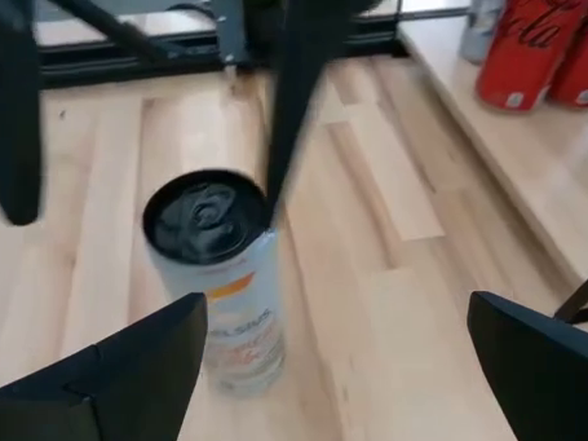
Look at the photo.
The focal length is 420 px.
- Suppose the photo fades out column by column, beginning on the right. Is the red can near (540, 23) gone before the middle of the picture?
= yes
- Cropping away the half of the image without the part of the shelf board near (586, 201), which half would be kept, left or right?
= right
